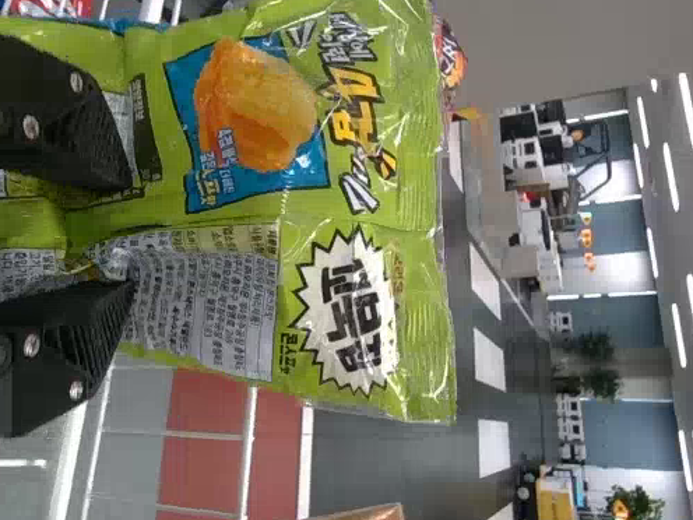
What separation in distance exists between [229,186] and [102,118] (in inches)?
1.53

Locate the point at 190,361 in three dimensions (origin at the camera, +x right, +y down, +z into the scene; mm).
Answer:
(-45, 29, 158)

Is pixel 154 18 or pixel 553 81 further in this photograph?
pixel 553 81

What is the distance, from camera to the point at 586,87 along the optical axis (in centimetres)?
201.1

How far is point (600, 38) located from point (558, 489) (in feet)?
19.601

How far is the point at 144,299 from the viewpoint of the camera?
0.529ft

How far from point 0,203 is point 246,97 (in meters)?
0.076

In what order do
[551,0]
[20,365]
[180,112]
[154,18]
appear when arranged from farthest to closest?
[551,0]
[154,18]
[180,112]
[20,365]

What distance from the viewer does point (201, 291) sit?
154mm

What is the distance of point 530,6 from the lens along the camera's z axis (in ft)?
5.718

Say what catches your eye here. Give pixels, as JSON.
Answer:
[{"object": "bag", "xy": [340, 69]}]

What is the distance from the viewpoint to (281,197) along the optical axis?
14.1cm

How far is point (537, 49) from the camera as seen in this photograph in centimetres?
189.3

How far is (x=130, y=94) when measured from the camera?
153 millimetres

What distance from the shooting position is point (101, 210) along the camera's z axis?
156 millimetres

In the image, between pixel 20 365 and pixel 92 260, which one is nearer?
pixel 20 365

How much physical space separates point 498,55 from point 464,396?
3.497m

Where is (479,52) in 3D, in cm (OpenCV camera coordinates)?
(47.0, -73.7, 193.6)
